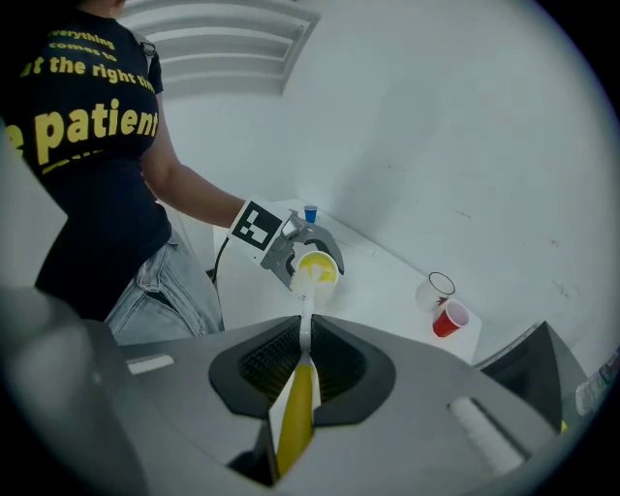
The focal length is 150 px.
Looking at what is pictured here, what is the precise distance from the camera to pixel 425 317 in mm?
308

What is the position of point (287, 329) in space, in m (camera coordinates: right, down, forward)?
(-0.015, 0.055, 0.086)

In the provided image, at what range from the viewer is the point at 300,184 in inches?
39.17

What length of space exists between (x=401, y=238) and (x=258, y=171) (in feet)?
3.59

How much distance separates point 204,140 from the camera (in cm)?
79.2

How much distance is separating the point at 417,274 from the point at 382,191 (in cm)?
33.2

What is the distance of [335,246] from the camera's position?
0.26m

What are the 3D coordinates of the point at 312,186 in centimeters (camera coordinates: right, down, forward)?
(1.6, -36.7, 88.5)

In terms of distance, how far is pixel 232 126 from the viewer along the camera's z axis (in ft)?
2.73

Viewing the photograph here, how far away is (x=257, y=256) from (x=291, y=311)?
0.646ft

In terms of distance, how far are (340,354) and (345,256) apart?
1.517ft

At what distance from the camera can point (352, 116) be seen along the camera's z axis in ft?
1.62

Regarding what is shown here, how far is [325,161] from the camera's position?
71.7 centimetres

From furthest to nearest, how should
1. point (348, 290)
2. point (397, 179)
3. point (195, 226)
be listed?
point (195, 226) > point (397, 179) > point (348, 290)

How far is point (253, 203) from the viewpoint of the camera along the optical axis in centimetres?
18.3

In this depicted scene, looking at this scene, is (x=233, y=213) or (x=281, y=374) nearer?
(x=281, y=374)

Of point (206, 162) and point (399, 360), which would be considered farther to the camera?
point (206, 162)

